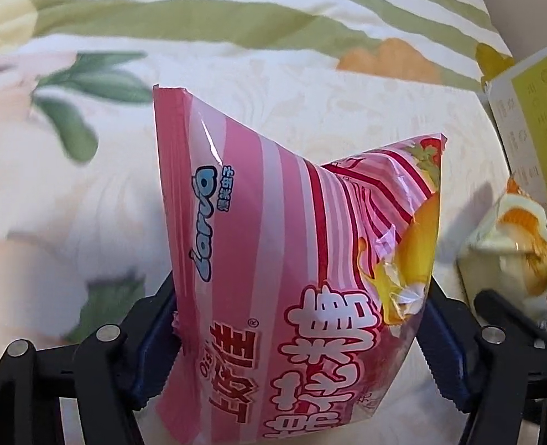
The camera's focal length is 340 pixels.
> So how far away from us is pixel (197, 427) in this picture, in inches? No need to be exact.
4 in
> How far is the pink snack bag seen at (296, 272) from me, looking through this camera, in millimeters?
75 mm
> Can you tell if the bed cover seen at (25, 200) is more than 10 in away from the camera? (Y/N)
N
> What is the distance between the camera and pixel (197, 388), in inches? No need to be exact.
4 in
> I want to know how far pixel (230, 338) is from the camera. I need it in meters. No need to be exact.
0.08 m
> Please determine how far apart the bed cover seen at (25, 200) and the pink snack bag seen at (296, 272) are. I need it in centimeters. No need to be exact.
12 cm
